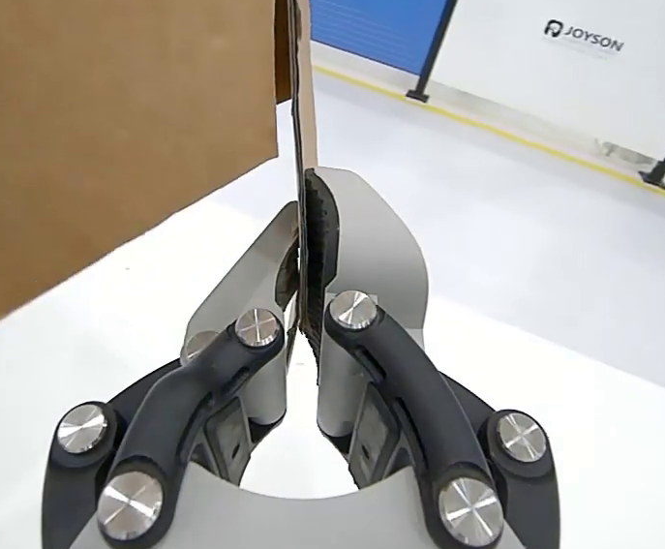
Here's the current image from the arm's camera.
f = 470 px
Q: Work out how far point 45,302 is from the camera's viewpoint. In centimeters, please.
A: About 37.4 cm.
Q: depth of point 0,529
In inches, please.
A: About 10.6 in.
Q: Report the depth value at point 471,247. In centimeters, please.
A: About 175.9 cm.
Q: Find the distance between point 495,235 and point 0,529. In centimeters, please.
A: About 179.1 cm.
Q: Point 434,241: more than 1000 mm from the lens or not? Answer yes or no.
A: Yes.
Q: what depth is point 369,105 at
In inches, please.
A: About 97.1 in.
